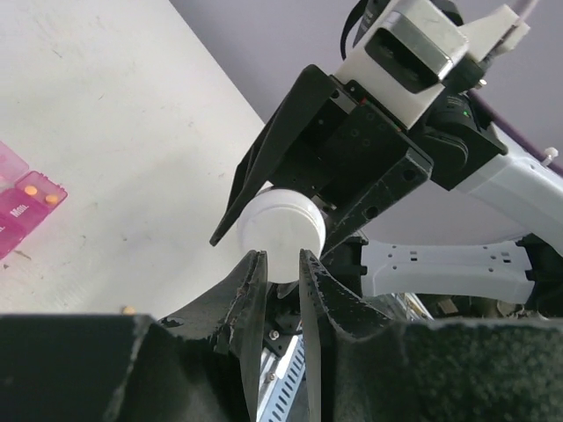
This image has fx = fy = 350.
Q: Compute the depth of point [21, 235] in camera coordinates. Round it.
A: 0.31 m
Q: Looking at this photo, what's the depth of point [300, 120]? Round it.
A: 0.21 m
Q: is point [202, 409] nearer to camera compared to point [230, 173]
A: yes
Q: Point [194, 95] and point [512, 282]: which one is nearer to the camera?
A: point [512, 282]
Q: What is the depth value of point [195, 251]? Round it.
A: 0.46 m
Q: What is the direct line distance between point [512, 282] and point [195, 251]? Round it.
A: 0.38 m
